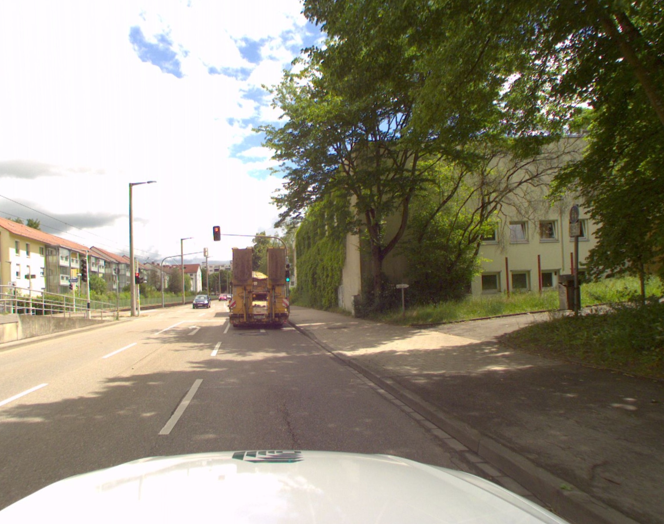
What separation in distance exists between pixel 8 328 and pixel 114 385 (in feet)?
26.4

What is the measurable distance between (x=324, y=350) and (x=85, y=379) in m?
6.01

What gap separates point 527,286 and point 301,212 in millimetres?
11908

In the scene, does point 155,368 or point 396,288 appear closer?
point 155,368

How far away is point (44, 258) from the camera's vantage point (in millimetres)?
49694

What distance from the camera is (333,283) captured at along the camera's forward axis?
1090 inches

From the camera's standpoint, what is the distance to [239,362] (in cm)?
942

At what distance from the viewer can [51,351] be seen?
1057 cm

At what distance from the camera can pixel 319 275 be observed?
31030 millimetres

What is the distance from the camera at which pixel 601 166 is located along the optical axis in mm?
11190

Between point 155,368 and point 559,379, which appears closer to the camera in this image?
point 559,379

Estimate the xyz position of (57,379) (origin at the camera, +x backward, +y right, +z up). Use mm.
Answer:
(-6921, -5057, -2130)

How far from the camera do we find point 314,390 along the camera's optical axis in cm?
656

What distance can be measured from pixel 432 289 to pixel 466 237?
292cm

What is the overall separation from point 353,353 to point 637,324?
5.29 m

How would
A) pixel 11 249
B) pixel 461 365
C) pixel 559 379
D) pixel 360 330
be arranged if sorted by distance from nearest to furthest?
1. pixel 559 379
2. pixel 461 365
3. pixel 360 330
4. pixel 11 249

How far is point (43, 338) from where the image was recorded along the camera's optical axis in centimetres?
1264

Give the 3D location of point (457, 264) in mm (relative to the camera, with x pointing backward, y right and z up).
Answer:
(-19772, 5297, -185)

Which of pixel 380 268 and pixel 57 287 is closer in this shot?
pixel 380 268

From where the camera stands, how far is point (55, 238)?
6069 centimetres

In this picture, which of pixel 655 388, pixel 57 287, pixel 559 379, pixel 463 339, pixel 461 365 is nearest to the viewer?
pixel 655 388

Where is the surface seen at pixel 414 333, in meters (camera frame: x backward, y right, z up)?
(-13.12, 2.35, -2.13)

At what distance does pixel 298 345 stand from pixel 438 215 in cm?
960
